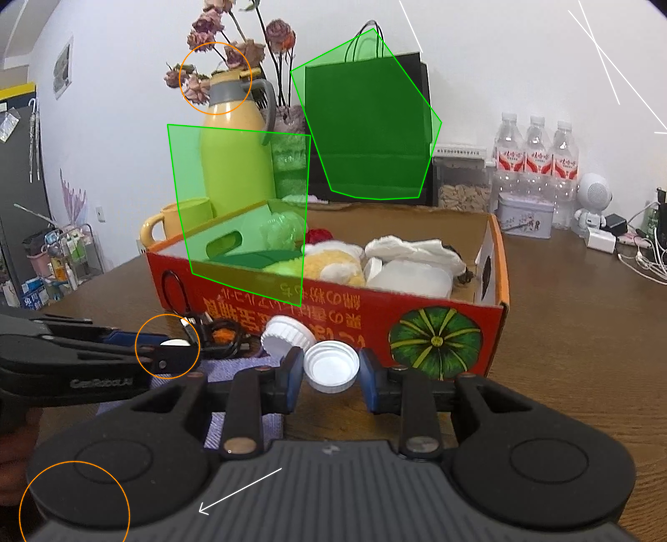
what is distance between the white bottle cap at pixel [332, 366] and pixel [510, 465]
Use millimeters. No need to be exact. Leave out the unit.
102
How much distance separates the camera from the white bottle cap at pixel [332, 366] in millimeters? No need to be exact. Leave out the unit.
140
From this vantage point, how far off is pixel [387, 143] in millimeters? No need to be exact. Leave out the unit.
538
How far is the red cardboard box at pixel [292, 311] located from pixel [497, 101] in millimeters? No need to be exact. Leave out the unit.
605
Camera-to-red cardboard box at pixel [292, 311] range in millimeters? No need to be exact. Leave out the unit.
219
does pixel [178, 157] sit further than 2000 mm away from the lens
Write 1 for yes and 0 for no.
0
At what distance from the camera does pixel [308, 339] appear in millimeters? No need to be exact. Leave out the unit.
214
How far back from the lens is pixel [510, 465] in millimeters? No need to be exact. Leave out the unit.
44
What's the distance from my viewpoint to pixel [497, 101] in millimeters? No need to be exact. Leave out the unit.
499
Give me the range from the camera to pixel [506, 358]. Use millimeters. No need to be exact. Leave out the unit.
214
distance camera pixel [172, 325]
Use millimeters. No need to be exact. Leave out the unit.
285
